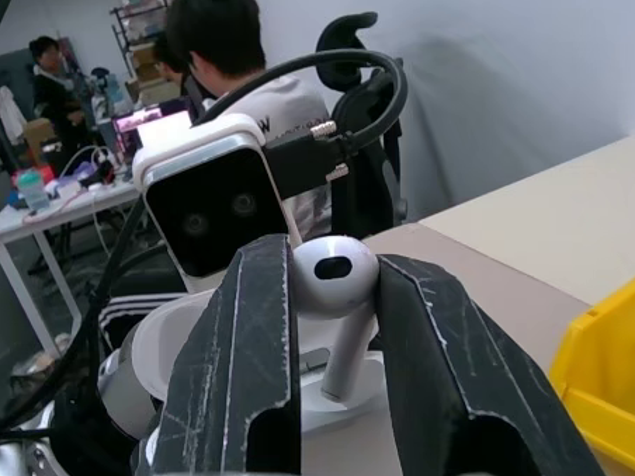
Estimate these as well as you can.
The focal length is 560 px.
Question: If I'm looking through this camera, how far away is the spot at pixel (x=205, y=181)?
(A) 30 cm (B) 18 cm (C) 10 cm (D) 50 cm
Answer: (B) 18 cm

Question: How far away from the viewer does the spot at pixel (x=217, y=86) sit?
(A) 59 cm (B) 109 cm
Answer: (B) 109 cm

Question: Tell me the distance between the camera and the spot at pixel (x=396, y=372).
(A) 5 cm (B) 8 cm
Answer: (B) 8 cm

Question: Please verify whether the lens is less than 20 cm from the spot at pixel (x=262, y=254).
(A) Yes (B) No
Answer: (A) Yes

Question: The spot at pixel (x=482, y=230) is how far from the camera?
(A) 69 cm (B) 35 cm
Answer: (A) 69 cm

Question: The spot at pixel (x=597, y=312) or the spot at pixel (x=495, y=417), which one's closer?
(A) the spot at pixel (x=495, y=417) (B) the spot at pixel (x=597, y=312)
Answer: (A) the spot at pixel (x=495, y=417)

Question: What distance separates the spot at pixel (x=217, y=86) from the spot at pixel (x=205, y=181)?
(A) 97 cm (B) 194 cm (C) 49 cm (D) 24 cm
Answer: (A) 97 cm

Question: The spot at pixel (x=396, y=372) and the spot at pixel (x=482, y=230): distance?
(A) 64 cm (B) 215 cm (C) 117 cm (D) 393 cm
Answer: (A) 64 cm

